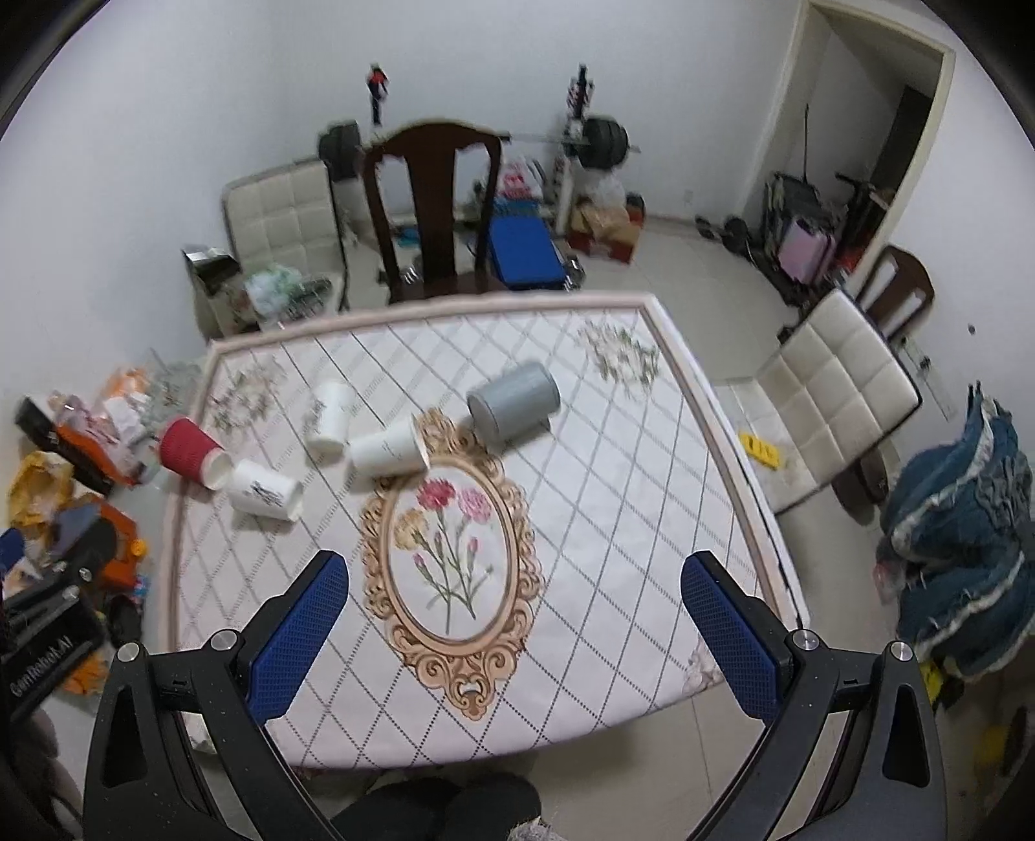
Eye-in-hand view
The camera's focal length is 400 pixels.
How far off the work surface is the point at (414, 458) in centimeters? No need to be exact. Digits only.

5

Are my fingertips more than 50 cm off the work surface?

no

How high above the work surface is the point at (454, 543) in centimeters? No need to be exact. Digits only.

0

